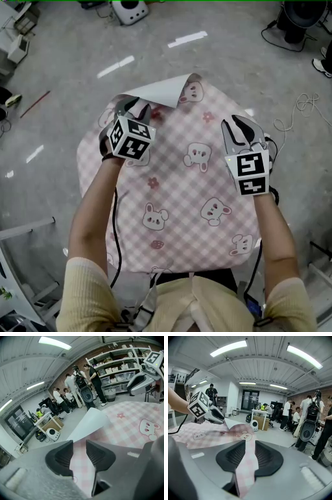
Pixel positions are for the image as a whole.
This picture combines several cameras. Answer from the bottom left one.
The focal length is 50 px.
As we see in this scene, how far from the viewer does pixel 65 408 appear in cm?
236.7

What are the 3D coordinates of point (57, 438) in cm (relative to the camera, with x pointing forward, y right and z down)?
(131.3, -73.1, 63.1)

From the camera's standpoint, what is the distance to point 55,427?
153.3 centimetres

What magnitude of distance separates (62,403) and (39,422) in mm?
1490

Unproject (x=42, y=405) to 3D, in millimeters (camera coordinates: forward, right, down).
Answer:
(2148, -2166, -661)

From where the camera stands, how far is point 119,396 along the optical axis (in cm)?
174.4

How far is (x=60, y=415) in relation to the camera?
297.9cm

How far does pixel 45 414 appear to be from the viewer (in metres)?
1.287

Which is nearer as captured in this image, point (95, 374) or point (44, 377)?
point (95, 374)

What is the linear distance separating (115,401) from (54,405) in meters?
2.580

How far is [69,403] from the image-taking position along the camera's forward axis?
8.496 feet

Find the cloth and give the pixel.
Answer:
(129,422)

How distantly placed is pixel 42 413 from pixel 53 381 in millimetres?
3031

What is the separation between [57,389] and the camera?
7.918 ft

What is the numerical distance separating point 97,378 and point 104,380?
569 millimetres

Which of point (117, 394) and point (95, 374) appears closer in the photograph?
point (95, 374)

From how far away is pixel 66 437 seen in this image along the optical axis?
1.278m

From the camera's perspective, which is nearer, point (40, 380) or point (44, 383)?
point (40, 380)
